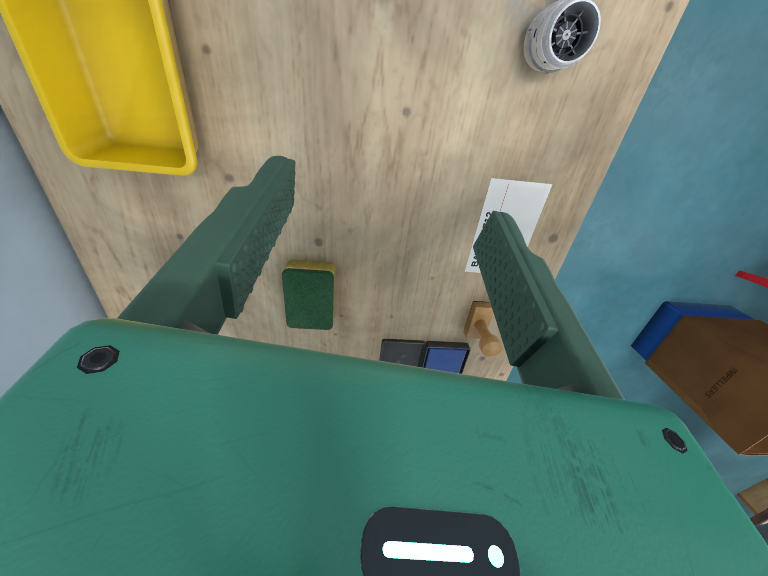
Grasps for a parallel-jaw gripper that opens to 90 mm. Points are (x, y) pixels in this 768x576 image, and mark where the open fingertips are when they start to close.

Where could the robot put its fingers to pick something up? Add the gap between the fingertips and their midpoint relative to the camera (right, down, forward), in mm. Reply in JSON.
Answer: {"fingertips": [[280, 289], [342, 293]], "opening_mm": 86, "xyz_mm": [-101, 5, 418]}

